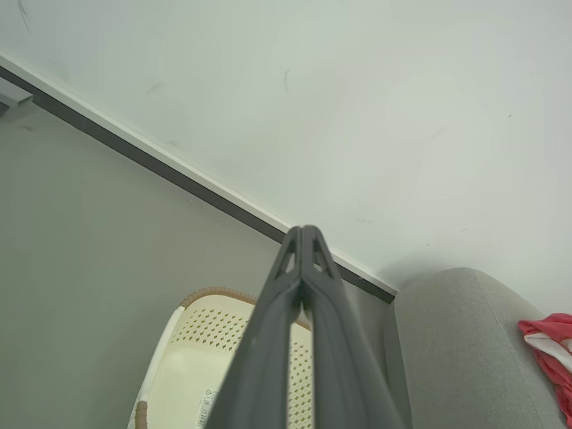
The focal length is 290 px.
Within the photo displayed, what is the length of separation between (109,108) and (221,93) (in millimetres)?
240

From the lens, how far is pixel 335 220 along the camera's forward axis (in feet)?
2.420

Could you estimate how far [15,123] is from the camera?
0.558 metres

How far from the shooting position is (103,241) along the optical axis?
20.72 inches

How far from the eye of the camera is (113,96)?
59.3 centimetres

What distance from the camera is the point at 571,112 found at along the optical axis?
528mm

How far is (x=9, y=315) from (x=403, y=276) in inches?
33.47

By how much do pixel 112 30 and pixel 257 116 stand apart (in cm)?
28.9

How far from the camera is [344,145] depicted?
2.025 feet

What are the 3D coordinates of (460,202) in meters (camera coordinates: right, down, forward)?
(0.415, -0.028, 0.671)

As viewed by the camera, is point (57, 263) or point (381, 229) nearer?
point (57, 263)

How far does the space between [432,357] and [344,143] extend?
0.480 metres

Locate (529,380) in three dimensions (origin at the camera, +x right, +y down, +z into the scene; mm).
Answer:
(416, 282, 448)

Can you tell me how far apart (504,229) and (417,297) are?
0.287 m

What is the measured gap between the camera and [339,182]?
2.201 ft

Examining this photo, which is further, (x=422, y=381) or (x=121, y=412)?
(x=422, y=381)

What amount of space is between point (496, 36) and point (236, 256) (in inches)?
25.79

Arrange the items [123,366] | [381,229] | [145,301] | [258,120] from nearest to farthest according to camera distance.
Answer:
[123,366], [145,301], [258,120], [381,229]

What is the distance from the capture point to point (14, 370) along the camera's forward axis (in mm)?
351

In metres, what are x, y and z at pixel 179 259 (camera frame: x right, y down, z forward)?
(-0.216, 0.092, 0.594)

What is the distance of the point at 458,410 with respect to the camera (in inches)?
18.54

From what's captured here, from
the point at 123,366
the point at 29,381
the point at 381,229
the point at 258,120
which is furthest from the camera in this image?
the point at 381,229
